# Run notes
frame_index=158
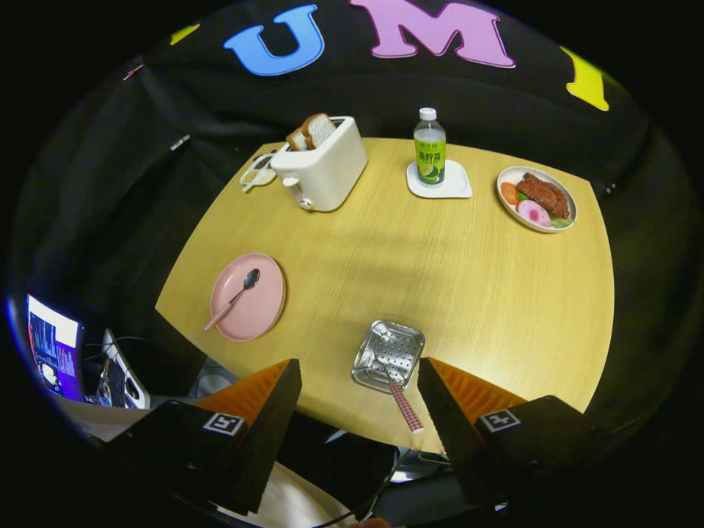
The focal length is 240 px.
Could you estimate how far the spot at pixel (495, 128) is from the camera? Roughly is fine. Approx. 47 centimetres.
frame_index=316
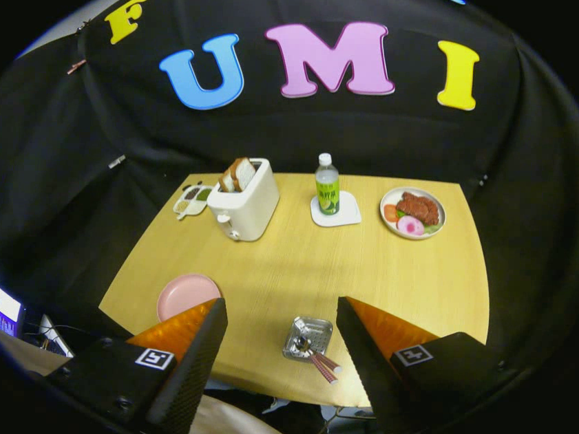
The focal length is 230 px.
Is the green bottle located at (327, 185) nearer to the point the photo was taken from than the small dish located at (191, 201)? Yes.
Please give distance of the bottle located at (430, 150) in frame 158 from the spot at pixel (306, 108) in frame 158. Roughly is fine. Approx. 52 centimetres.
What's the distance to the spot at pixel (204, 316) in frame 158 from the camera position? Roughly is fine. Approx. 49 centimetres.
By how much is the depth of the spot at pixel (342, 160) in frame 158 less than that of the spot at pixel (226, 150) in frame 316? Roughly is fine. 40 centimetres.
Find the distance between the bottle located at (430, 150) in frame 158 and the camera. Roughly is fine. Approx. 38 centimetres.
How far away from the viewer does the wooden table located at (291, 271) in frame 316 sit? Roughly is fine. Approx. 55 centimetres.
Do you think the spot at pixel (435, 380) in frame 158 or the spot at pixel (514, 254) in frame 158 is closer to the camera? The spot at pixel (435, 380) in frame 158.
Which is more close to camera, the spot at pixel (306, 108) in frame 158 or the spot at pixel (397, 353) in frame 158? The spot at pixel (397, 353) in frame 158.
